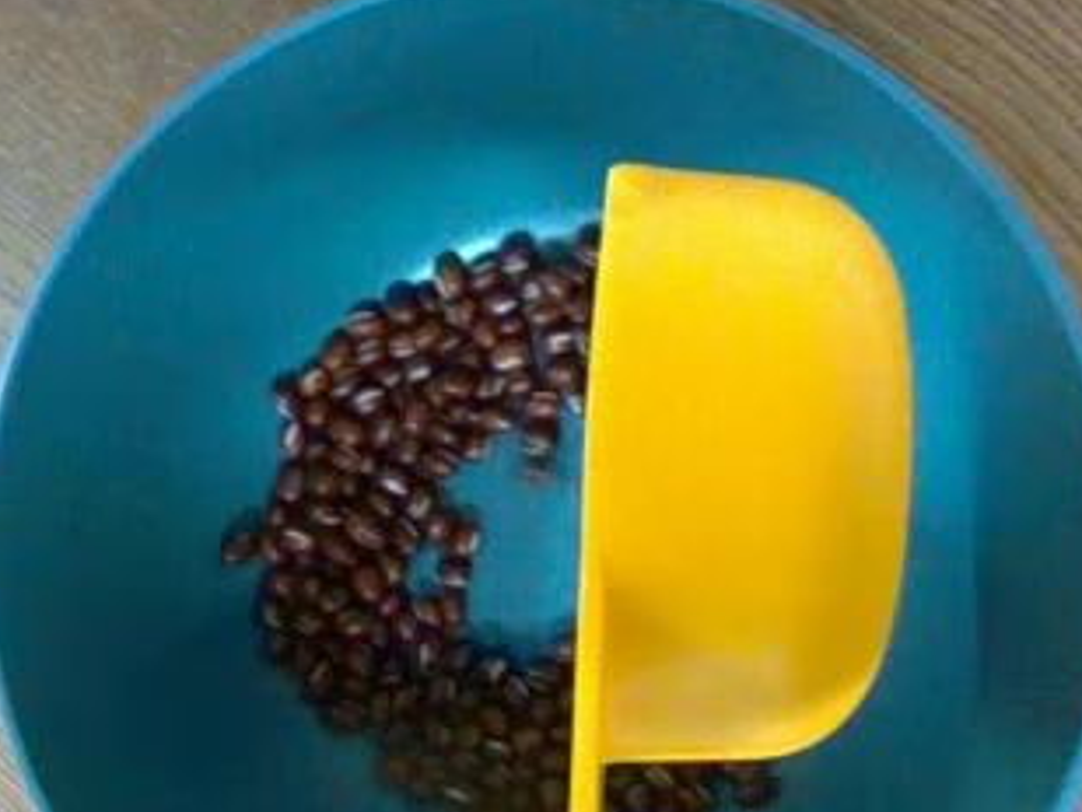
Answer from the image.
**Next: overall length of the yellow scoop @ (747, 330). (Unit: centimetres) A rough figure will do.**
approximately 6 cm

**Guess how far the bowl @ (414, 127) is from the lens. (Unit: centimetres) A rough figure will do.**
approximately 19 cm

